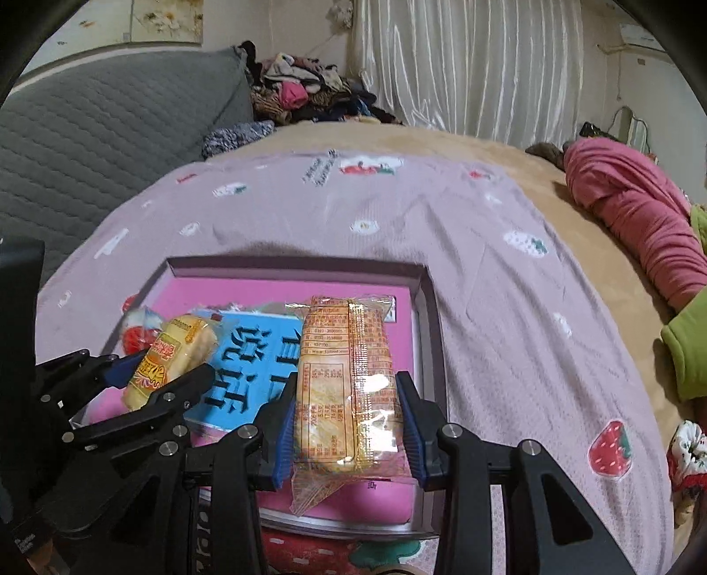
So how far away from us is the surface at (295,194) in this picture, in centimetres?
42.2 centimetres.

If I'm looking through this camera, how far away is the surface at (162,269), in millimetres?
269 millimetres.

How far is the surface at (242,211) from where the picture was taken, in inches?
15.1 inches.

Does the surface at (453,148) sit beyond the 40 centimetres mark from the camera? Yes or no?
Yes.

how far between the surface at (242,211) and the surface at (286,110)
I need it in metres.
1.267 metres.

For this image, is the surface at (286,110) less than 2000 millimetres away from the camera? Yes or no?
Yes.

